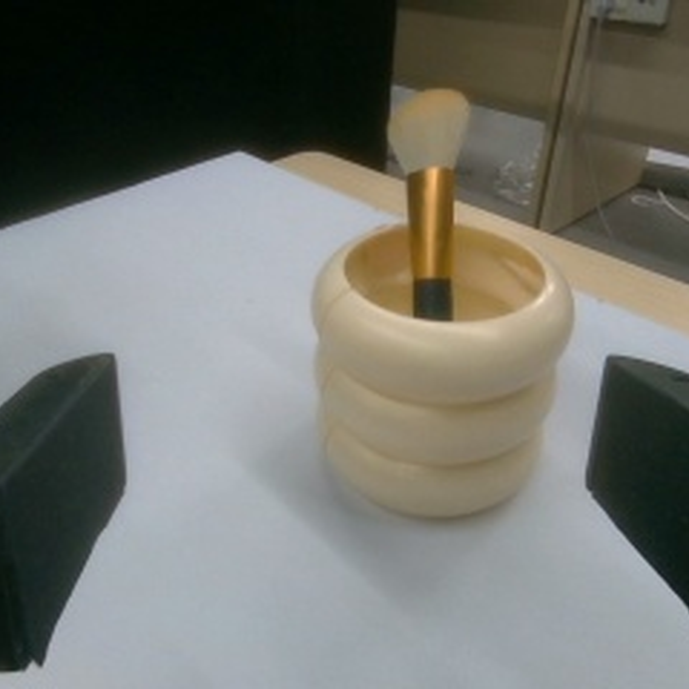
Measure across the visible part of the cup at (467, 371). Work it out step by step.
Physical span ≈ 9.1 cm
Opposite edges: (317, 371), (552, 371)
Span in the image = 552 − 317 = 235 px
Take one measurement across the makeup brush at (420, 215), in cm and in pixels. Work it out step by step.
Physical span ≈ 8.8 cm
Opposite edges: (413, 303), (431, 89)
Span in the image = √((431 − 413)² + (303 − 89)²) = 215 px
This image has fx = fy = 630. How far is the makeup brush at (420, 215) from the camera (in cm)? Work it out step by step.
Distance = focal length × physical span / span in the image = 630 × 8.8 / 215 = 25.8 cm
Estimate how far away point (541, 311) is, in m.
0.225
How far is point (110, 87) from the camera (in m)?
0.855
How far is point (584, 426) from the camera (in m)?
0.310
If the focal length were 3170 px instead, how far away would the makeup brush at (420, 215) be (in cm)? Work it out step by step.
Distance = focal length × physical span / span in the image = 3170 × 8.8 / 215 = 129.7 cm
